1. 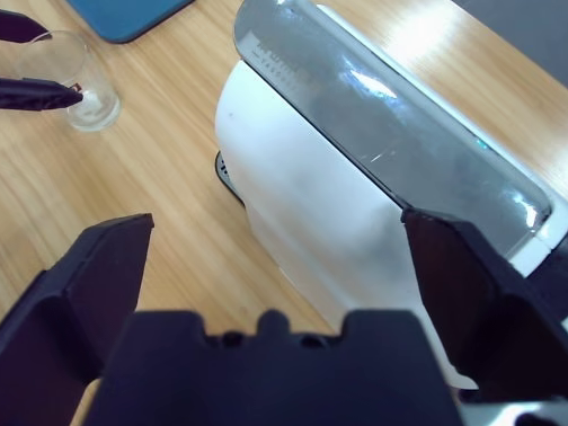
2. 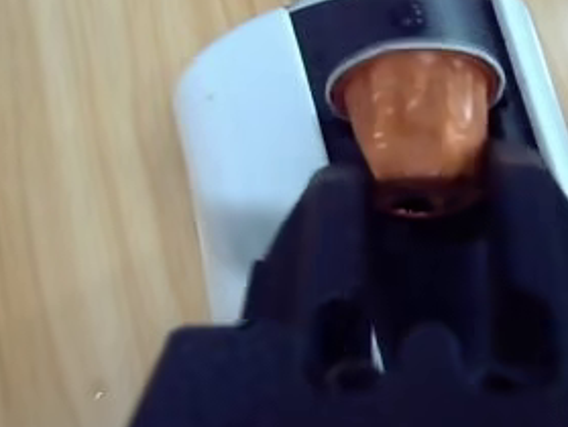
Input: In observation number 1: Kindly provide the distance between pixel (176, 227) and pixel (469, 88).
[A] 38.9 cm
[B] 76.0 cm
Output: [A] 38.9 cm
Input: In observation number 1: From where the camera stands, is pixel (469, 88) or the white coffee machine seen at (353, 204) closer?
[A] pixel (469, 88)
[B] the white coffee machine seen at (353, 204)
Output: [B] the white coffee machine seen at (353, 204)
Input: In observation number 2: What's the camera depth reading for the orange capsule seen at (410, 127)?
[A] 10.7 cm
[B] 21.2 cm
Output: [A] 10.7 cm
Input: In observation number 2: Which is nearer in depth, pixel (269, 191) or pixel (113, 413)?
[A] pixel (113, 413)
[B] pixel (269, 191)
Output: [B] pixel (269, 191)
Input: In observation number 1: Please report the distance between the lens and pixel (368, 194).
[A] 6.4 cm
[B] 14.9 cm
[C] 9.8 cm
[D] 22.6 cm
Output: [B] 14.9 cm
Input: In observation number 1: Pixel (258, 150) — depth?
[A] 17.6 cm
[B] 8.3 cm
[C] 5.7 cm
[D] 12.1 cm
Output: [A] 17.6 cm
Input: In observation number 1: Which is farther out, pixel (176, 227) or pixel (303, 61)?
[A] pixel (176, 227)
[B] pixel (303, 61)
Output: [A] pixel (176, 227)
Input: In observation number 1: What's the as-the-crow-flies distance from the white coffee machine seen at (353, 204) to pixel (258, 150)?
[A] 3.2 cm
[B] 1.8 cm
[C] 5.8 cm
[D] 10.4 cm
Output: [C] 5.8 cm
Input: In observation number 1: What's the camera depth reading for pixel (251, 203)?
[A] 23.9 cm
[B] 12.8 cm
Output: [A] 23.9 cm
